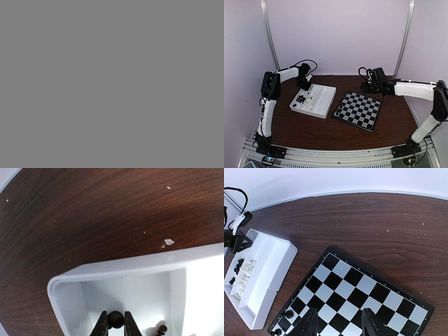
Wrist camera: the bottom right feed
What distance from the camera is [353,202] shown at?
1.176ft

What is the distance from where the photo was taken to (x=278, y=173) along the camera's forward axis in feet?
1.198

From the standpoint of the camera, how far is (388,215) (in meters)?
0.306

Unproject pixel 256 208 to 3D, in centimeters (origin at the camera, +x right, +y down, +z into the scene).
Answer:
(-47.2, -24.5, 54.9)

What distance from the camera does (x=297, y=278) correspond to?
11.33 inches

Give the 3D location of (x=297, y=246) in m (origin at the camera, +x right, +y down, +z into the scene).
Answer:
(-0.117, -0.014, 0.333)

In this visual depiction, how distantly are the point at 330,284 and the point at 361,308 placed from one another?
0.082m

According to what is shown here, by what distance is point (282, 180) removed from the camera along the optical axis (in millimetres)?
397

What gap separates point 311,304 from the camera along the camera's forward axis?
0.768 ft

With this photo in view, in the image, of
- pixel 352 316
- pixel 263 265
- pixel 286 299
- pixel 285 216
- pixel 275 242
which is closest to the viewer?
pixel 352 316

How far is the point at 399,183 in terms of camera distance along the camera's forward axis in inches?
12.97

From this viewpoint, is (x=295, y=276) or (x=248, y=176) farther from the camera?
(x=248, y=176)

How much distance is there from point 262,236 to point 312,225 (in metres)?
0.205

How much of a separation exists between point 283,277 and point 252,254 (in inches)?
7.26

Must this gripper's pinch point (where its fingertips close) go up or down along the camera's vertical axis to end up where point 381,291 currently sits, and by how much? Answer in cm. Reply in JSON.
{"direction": "down", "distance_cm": 2.6}

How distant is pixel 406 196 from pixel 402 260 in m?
0.237

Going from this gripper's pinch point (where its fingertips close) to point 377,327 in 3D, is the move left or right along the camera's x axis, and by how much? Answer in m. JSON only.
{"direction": "right", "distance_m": 0.024}

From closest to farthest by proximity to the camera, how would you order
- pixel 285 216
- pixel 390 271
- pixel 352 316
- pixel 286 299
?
pixel 352 316 < pixel 390 271 < pixel 286 299 < pixel 285 216

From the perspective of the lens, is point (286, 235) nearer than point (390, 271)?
No

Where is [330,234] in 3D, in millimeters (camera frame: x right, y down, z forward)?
(-19, -47, 323)

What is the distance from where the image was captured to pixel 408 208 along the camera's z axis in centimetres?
30.1

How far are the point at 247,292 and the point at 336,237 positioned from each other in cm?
32.8

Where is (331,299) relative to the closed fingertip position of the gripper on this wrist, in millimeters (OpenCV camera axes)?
(-15, 45, 138)

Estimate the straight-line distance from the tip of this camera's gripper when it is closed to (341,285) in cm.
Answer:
14.8

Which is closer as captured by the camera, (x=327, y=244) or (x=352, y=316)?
(x=352, y=316)

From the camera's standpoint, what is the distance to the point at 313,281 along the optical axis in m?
0.256
